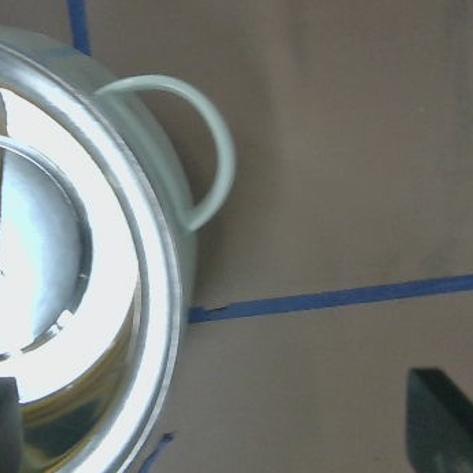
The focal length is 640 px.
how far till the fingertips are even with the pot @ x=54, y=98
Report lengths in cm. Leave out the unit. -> 10.5
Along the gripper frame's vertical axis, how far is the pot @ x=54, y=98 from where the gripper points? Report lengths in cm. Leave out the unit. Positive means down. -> -7.2
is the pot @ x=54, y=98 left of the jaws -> Yes.
